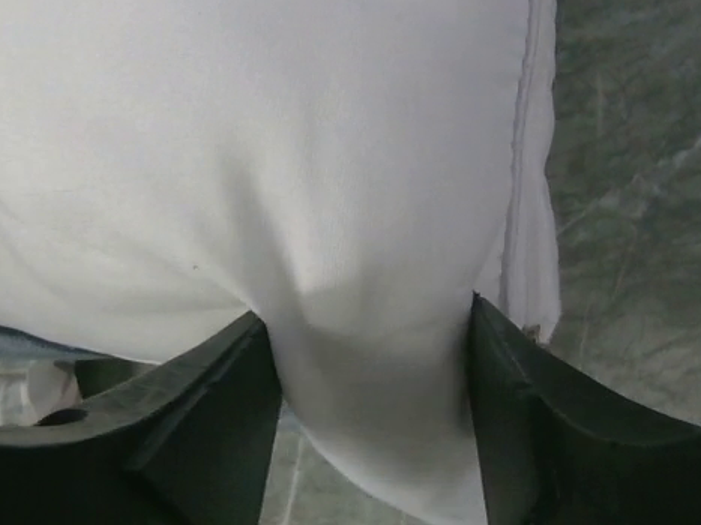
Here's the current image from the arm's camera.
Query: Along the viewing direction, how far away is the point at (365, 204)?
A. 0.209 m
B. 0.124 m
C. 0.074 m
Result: B
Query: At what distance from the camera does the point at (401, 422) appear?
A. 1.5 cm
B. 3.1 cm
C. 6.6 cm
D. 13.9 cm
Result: D
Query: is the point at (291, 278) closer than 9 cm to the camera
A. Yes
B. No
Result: B
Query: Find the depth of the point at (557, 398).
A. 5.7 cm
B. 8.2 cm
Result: B
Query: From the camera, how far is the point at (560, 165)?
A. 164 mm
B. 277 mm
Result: B
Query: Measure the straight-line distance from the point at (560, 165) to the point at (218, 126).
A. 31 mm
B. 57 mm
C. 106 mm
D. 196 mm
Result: D
